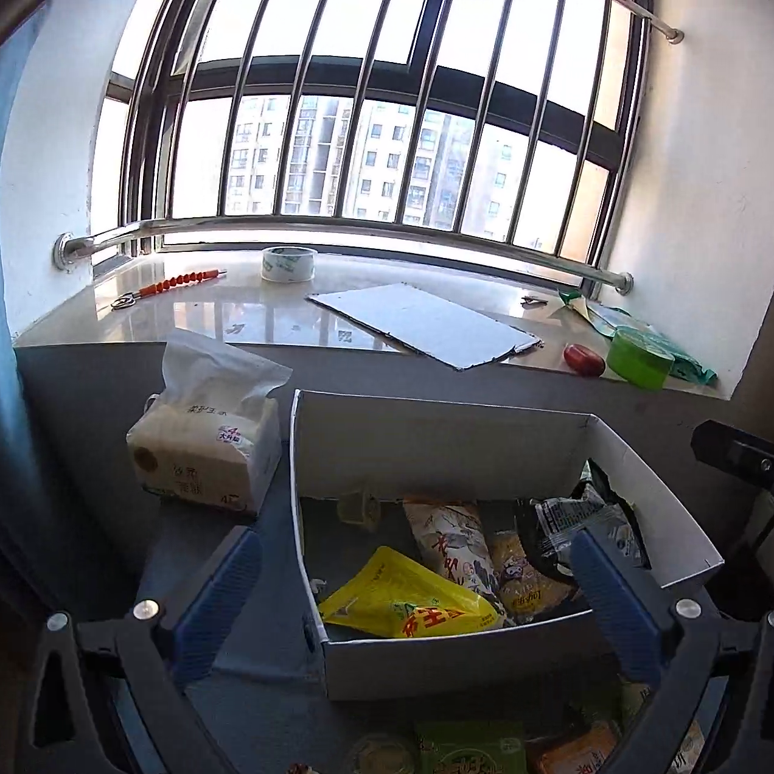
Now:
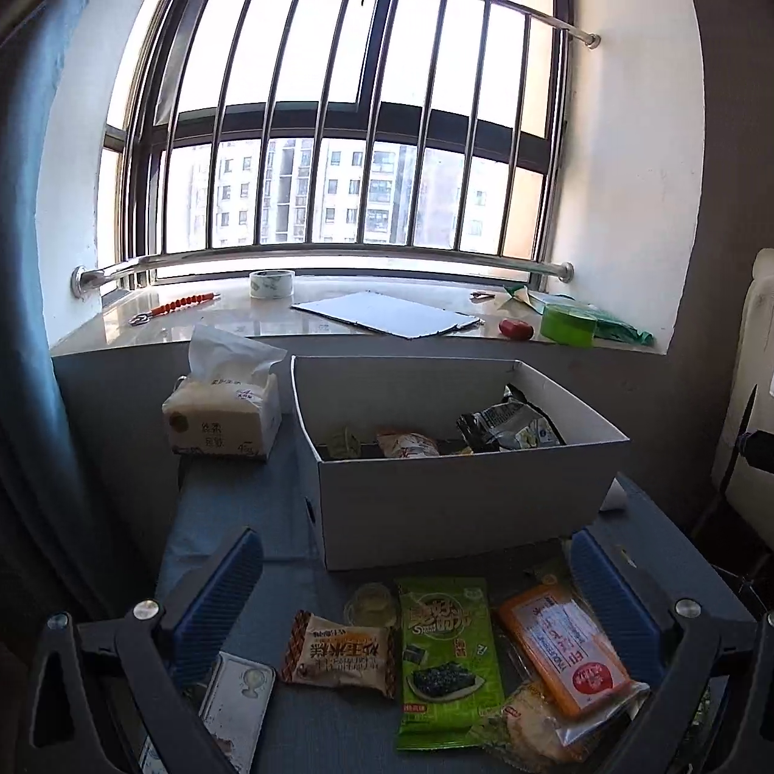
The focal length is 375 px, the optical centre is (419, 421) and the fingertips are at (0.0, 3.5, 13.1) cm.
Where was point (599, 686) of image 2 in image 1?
out of view
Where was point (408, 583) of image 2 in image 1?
[432, 732]
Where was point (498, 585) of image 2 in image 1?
[537, 724]
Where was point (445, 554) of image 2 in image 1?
[480, 686]
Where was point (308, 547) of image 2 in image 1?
[304, 663]
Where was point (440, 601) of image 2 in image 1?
[470, 758]
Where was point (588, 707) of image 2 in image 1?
out of view
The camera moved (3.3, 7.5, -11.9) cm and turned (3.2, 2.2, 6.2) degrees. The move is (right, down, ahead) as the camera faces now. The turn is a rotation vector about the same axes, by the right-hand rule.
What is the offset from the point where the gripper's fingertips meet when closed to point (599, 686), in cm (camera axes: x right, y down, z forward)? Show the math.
In image 1: out of view, so can't triangulate
Depth ≈ 17.6 cm
Right of the camera ≈ 11.7 cm
Down from the camera ≈ 17.2 cm
From the fingertips = (right, down, depth) − fingertips = (11.7, 17.2, 17.6) − (0.0, 3.5, 13.1) = (11.7, 13.7, 4.5) cm
If I closed now, would that point be between the fingertips? no
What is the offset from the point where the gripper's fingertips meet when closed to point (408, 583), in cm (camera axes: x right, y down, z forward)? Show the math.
In image 1: (432, 732)
Lens distortion: too large to triangulate
Depth ≈ 28.5 cm
Right of the camera ≈ -0.8 cm
Down from the camera ≈ 13.2 cm
From the fingertips = (right, down, depth) − fingertips = (-0.8, 13.2, 28.5) − (0.0, 3.5, 13.1) = (-0.8, 9.7, 15.4) cm
If I closed now, would that point be between the fingertips? no
